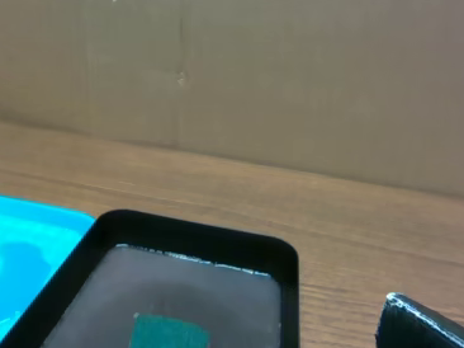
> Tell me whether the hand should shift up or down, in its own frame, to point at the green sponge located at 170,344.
down
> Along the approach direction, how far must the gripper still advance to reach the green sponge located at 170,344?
14.5 centimeters
